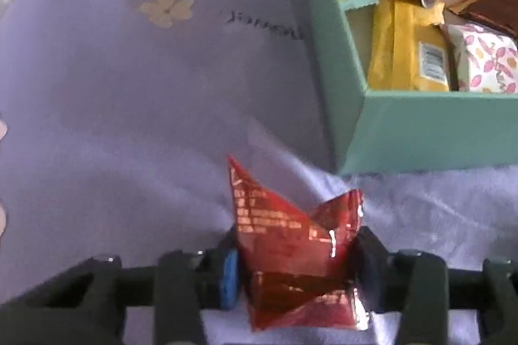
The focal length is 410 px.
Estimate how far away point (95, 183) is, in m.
0.176
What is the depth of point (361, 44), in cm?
23.5
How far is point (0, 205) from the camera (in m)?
0.164
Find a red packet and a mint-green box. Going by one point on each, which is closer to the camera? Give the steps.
Red packet: at (293, 253), depth ~ 12.4 cm
Mint-green box: at (378, 129), depth ~ 16.0 cm
Comparison: 12.4 < 16.0
Answer: red packet
